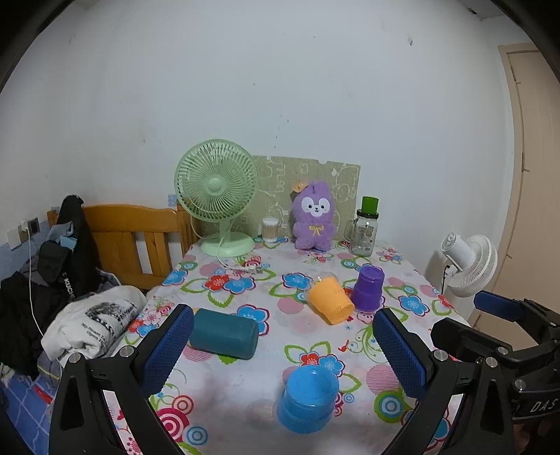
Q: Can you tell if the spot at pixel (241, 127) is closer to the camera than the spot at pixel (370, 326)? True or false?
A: False
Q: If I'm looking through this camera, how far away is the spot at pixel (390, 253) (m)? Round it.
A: In this image, the depth of the spot at pixel (390, 253) is roughly 0.70 meters.
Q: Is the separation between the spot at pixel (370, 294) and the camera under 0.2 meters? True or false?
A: False
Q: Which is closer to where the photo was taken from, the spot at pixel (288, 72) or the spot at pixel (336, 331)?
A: Between the spot at pixel (288, 72) and the spot at pixel (336, 331), the one that comes first in depth is the spot at pixel (336, 331).
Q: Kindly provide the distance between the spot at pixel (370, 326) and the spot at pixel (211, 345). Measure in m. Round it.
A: The spot at pixel (370, 326) and the spot at pixel (211, 345) are 0.29 meters apart.
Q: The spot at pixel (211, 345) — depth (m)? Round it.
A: Looking through the camera, the spot at pixel (211, 345) is about 0.28 meters away.
